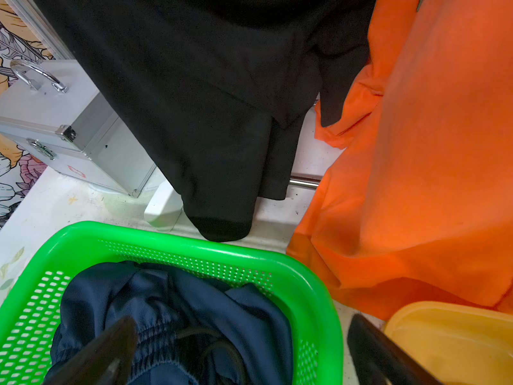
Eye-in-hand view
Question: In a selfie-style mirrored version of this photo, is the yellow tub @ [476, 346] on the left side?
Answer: yes

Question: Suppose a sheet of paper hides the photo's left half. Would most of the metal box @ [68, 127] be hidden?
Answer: yes

